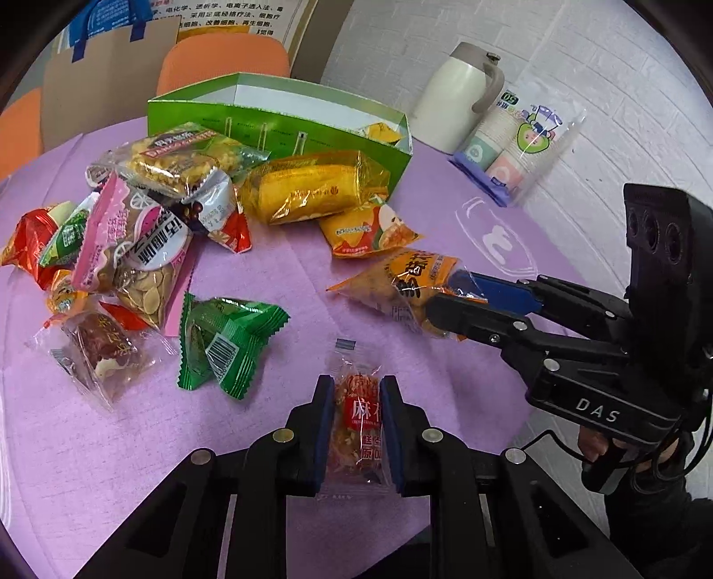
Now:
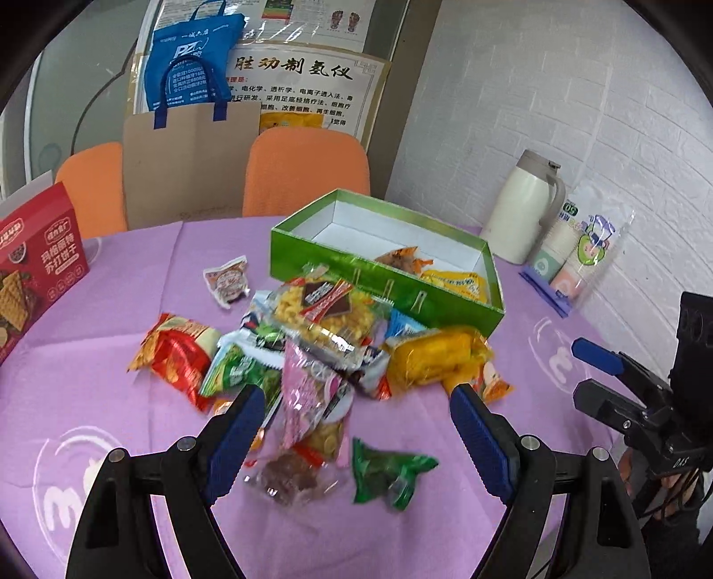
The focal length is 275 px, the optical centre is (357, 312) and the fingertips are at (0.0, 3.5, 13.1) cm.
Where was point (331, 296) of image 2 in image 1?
[186, 141]
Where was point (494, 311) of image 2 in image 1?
[396, 150]
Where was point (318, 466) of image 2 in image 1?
[136, 333]
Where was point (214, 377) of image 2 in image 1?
[54, 243]
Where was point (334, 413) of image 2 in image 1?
[158, 258]
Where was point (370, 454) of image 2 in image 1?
[192, 305]
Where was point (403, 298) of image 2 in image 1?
[280, 145]
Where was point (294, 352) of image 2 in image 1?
[119, 187]
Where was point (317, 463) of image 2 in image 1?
[135, 328]
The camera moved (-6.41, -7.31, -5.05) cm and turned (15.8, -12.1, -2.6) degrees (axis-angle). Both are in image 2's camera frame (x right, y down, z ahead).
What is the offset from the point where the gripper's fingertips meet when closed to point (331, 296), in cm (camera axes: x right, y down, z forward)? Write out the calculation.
Match in image 1: (186, 141)
Lens distortion: too large to triangulate
Depth by eye ~ 25.4 cm
Right of the camera = (x - centre x) * depth / focal length = (331 - 357) * 25.4 / 275 = -2.4 cm
Down from the camera = (y - centre y) * depth / focal length = (296 - 312) * 25.4 / 275 = -1.5 cm
From the fingertips = (right, down, depth) - fingertips = (-2.4, -1.5, 25.4) - (0.0, 3.5, 13.1) = (-2.4, -5.0, 12.3) cm
Is that point where the fingertips would close? no
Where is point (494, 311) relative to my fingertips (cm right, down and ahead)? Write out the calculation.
Match in image 1: (396, 150)
Lens distortion: too large to triangulate
Depth by eye ~ 26.8 cm
Right of the camera ~ 14.5 cm
Down from the camera ~ -0.1 cm
From the fingertips = (right, down, depth) - fingertips = (14.5, -0.1, 26.8) - (0.0, 3.5, 13.1) = (14.5, -3.6, 13.7) cm
Is that point where the fingertips would close? no
